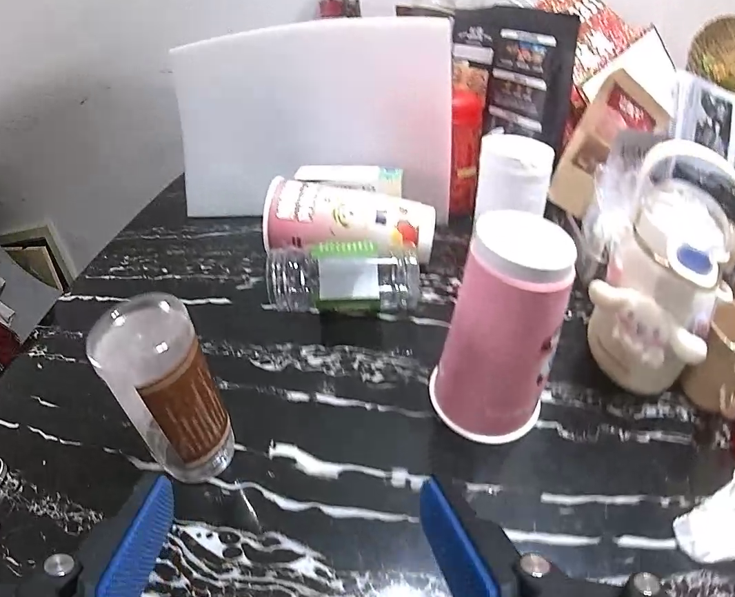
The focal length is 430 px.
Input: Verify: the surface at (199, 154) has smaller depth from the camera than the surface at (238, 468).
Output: no
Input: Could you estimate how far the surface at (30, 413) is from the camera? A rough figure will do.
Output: approx. 29 cm
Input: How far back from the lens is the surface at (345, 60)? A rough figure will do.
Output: approx. 42 cm
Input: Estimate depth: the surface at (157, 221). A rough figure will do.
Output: approx. 56 cm
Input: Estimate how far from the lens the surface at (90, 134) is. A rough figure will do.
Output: approx. 70 cm
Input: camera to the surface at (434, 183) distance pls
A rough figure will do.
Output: approx. 48 cm
